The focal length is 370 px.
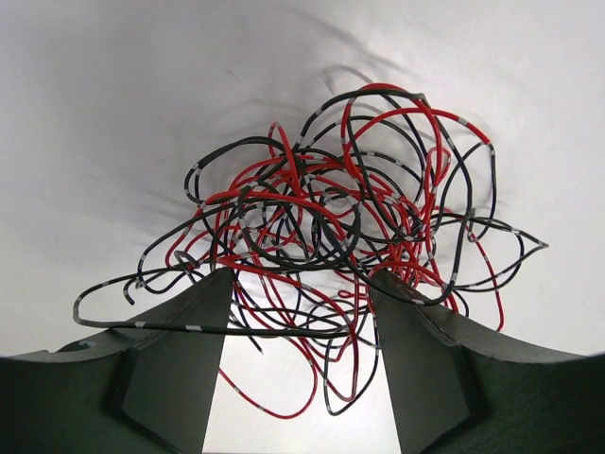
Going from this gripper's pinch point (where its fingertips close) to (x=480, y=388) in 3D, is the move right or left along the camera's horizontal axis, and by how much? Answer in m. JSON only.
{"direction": "right", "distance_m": 0.032}

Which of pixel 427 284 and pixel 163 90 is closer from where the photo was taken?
pixel 163 90

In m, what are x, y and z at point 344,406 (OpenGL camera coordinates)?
(0.037, -0.114, -0.251)

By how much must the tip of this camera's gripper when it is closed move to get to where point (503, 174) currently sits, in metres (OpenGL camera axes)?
(0.096, 0.046, -0.010)

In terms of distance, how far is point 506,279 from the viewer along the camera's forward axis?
19.4 cm

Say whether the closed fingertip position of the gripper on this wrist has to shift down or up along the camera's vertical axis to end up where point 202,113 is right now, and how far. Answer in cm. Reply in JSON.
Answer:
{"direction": "up", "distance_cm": 6.7}

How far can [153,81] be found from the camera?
13.8cm

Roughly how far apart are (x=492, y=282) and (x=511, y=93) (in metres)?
0.098

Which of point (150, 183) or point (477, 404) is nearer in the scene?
point (477, 404)

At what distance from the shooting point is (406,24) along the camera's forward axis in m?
0.134

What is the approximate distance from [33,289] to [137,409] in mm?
148

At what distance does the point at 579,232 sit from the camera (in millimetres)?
177

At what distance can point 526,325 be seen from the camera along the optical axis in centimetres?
21.8

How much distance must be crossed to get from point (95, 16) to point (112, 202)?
0.071 meters

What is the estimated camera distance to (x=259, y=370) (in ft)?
0.708

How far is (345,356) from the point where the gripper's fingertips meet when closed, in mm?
93

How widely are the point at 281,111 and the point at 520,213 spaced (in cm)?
12.2

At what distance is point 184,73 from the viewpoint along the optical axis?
0.138 meters

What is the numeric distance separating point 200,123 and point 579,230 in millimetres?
188

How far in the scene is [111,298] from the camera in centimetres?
18.7

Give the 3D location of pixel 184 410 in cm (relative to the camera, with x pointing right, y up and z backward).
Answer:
(-2.7, -4.3, -9.3)

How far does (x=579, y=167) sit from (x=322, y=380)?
178 mm

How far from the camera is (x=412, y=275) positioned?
6.85 inches

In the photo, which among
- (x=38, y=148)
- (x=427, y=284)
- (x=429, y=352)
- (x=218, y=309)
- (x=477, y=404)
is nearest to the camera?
(x=477, y=404)

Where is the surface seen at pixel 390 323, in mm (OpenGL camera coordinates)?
(32, -27, -117)

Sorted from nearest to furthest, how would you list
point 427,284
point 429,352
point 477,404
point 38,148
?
point 477,404 → point 429,352 → point 38,148 → point 427,284

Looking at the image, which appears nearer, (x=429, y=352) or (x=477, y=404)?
(x=477, y=404)
